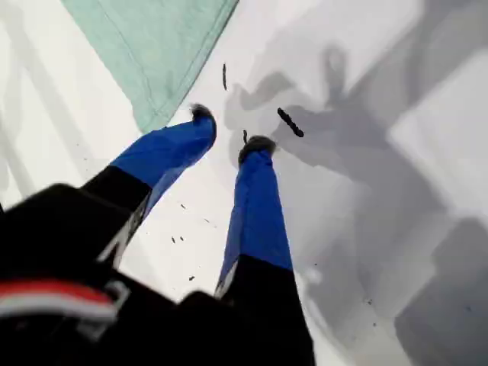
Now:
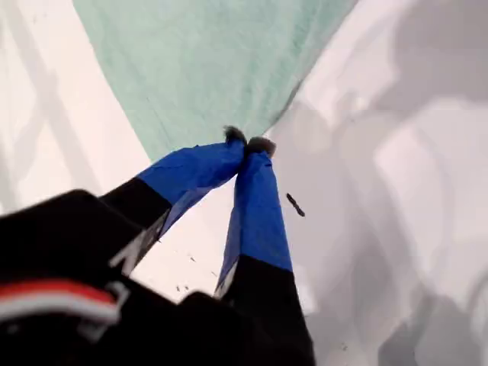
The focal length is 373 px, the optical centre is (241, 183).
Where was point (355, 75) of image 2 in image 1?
out of view
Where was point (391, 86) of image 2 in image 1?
out of view
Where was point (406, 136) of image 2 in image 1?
out of view
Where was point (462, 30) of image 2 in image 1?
out of view
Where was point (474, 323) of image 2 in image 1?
out of view
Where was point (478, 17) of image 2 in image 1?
out of view
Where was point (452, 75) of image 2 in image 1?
out of view
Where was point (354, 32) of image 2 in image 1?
out of view
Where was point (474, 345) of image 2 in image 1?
out of view
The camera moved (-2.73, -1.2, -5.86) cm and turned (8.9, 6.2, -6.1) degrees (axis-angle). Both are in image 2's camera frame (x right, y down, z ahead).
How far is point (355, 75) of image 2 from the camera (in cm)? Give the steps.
Match in image 1: out of view, so can't triangulate
Estimated depth ~ 19.4 cm
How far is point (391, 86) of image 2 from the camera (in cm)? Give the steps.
Match in image 1: out of view, so can't triangulate
Estimated depth ~ 18.4 cm
